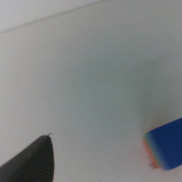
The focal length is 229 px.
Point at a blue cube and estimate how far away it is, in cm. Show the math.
Pixel: (171, 147)
Endpoints: (161, 125), (178, 166)
Apparent size = √((178 − 161)² + (166 − 125)²) = 44 px
True size ≈ 5.0 cm
Distance from the camera = focal length × true size / apparent size = 229 × 5.0 / 44 = 26.0 cm
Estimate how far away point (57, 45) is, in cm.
49.3
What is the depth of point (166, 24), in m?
0.495
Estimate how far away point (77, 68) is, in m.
0.475
